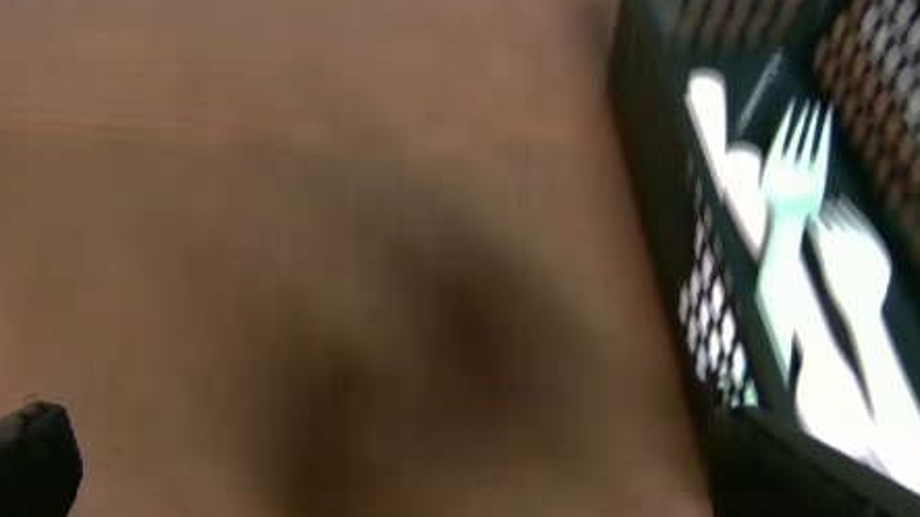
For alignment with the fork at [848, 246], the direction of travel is right.
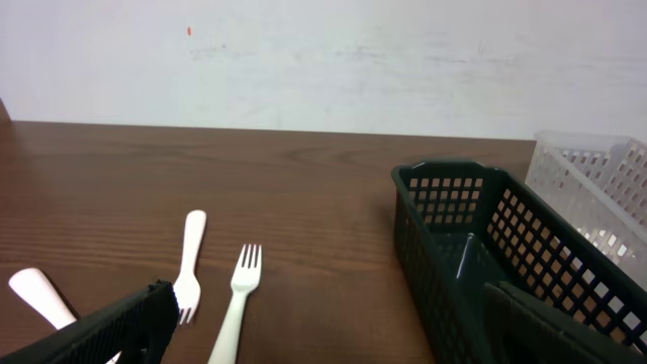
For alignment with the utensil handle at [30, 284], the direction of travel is left.
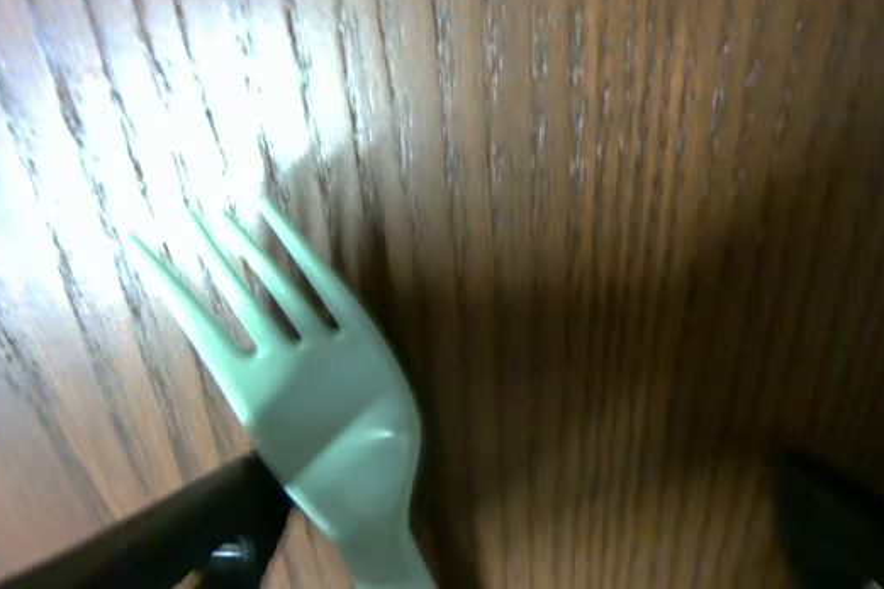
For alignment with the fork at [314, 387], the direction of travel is left.
